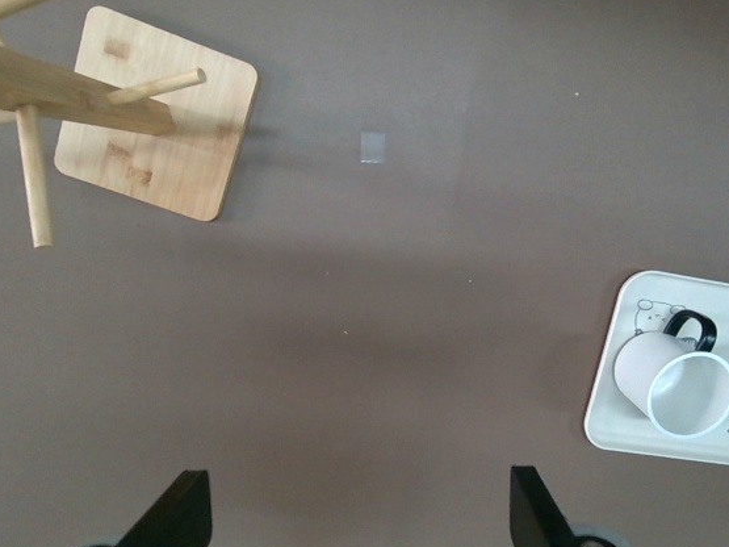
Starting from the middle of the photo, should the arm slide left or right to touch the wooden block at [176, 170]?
left
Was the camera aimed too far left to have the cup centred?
yes
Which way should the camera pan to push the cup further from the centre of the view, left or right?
left
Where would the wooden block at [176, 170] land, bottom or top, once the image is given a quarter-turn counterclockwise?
bottom
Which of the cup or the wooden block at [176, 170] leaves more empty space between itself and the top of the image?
the cup
